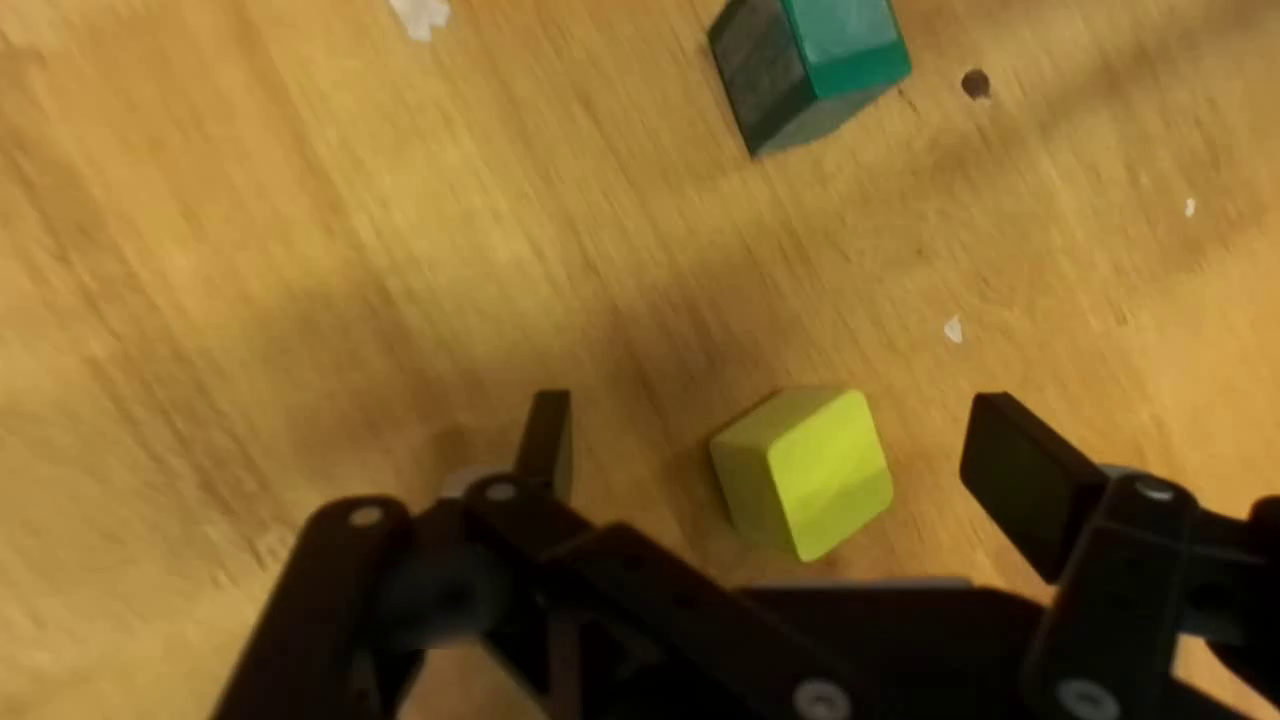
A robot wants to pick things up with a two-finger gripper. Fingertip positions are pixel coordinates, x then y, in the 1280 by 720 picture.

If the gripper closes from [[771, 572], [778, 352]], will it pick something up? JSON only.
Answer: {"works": true}

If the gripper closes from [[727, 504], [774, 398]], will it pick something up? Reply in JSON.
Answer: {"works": false, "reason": "too_narrow"}

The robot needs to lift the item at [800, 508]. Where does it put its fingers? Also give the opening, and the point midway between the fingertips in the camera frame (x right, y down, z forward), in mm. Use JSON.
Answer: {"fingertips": [[719, 584], [834, 349]], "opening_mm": 69, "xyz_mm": [35, 26, 193]}

